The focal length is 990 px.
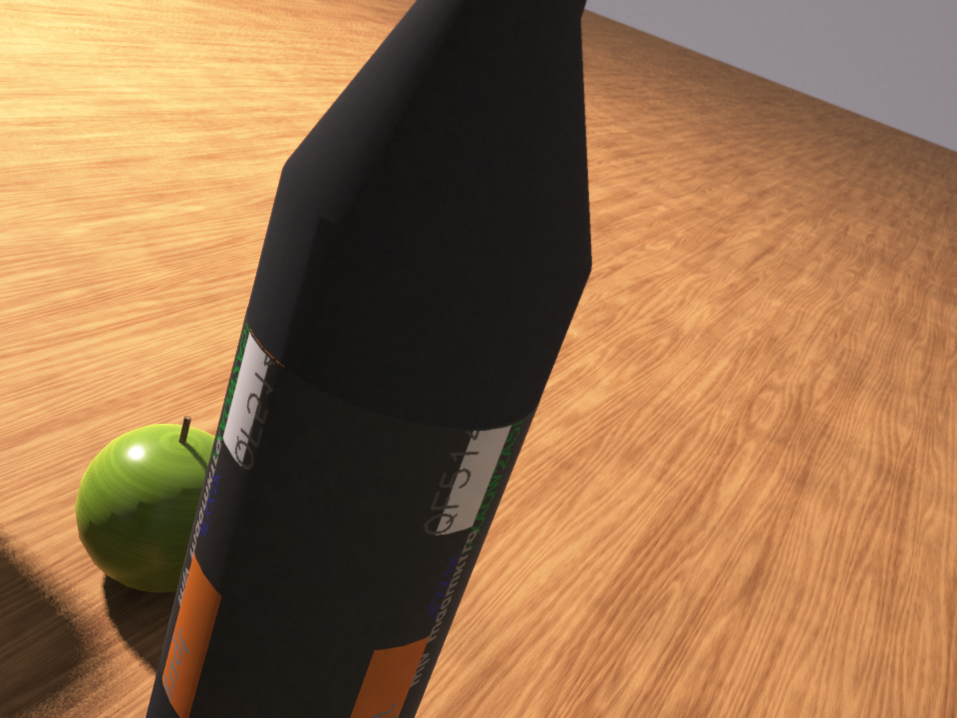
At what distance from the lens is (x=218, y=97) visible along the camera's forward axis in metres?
1.013

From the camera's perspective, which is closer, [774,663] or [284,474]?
[284,474]

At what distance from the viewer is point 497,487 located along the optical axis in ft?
0.801

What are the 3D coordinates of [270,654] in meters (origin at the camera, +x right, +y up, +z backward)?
(-0.051, -0.072, -0.243)

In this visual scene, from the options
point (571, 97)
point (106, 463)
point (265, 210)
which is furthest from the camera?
point (265, 210)

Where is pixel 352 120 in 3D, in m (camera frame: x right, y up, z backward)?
(-0.027, 0.050, -0.209)

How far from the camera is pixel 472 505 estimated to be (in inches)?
9.33

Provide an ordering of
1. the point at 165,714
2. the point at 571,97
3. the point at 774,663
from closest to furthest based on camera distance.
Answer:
the point at 571,97 < the point at 165,714 < the point at 774,663

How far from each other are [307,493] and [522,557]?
0.245m

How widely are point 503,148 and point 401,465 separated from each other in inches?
2.85

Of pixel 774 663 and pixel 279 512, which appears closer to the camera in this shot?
pixel 279 512

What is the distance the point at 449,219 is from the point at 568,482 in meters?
0.348

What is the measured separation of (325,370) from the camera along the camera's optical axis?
21.4 centimetres

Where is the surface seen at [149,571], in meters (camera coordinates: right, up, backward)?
(-0.111, -0.072, -0.335)

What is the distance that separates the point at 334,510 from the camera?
0.738 feet

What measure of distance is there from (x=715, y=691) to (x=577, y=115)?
11.24 inches

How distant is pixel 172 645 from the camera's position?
0.874 feet

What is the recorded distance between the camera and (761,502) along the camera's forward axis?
585mm

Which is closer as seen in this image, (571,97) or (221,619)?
(571,97)

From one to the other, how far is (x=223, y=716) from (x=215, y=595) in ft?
0.110

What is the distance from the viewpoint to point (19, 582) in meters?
0.343

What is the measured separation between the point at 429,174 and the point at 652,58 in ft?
10.545

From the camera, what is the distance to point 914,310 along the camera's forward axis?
1.168m
